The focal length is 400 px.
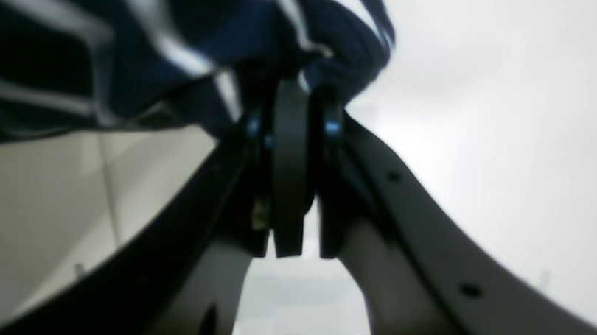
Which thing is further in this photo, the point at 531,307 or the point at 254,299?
the point at 254,299

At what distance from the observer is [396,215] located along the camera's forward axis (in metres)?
0.071

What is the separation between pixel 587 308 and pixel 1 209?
0.765 feet

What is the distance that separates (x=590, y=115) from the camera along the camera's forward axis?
0.138m

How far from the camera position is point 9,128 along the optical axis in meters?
0.127

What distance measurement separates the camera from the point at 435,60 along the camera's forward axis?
132 millimetres

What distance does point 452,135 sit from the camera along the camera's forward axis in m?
0.141

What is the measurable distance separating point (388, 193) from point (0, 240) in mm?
154

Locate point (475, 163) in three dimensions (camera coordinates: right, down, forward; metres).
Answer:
(0.064, -0.001, 0.145)

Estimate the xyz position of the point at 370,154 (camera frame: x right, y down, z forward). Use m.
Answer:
(0.016, -0.003, 0.088)

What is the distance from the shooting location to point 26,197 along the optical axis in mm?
149

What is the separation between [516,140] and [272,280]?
10.4cm

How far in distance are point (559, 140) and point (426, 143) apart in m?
0.047

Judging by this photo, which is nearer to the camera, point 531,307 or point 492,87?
point 531,307

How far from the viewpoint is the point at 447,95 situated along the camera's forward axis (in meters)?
0.136

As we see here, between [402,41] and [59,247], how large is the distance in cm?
14.7

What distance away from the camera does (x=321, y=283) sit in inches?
6.35

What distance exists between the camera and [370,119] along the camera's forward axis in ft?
0.456

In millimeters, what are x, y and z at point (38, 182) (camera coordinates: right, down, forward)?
(-94, 5, 147)

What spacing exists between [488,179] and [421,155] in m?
0.027
